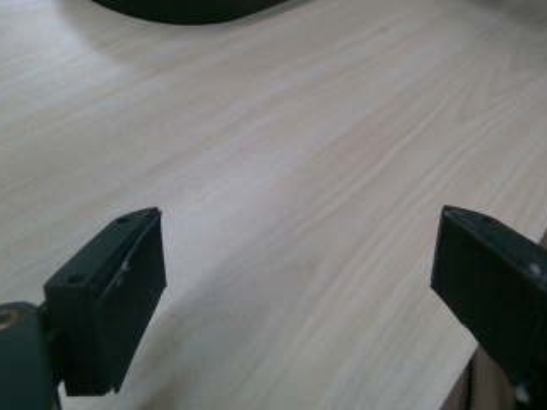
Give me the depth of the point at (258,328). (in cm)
13.6 centimetres.
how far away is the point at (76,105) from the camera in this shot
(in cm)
16.4 centimetres.
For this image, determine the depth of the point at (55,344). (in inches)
2.5 inches.
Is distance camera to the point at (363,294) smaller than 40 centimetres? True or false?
True.
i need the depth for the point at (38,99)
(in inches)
6.3 inches.
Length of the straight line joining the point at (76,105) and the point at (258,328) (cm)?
12.7 centimetres.
